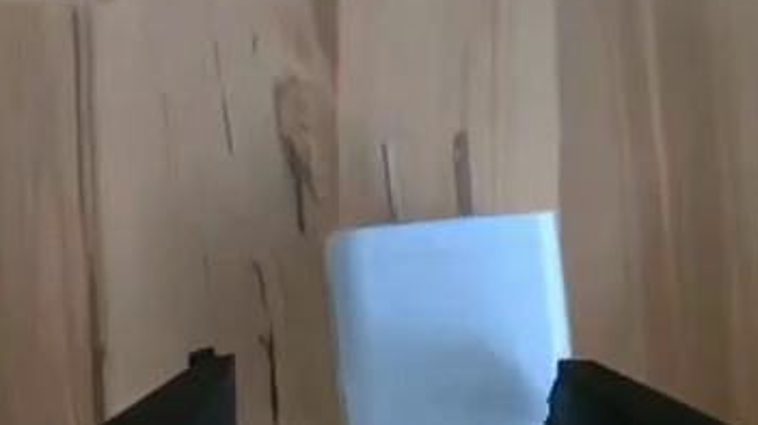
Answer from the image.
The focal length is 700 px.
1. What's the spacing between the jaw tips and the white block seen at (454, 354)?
0.9 centimeters
